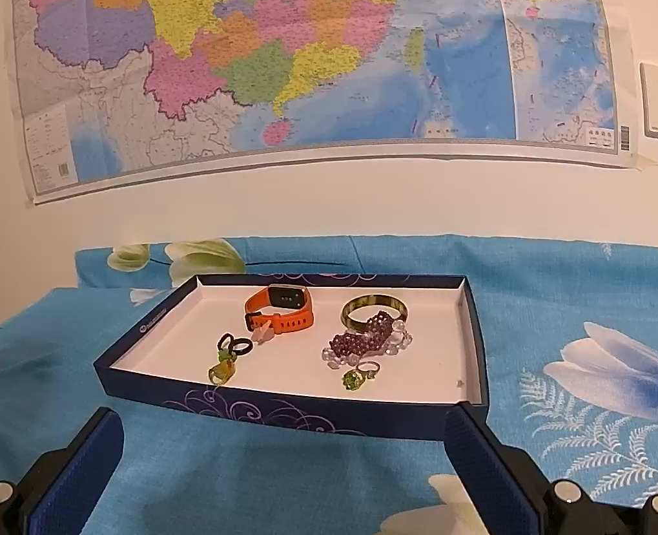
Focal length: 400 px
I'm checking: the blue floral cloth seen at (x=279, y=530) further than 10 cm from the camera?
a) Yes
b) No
a) Yes
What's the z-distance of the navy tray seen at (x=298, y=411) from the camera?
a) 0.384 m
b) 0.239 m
b) 0.239 m
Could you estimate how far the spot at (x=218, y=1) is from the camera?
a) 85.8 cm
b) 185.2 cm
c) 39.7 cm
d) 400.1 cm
c) 39.7 cm
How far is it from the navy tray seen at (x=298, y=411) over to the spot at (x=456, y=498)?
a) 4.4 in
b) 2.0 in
a) 4.4 in
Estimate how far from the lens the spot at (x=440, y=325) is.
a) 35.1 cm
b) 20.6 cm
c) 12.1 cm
a) 35.1 cm
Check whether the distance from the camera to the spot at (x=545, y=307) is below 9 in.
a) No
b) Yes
a) No
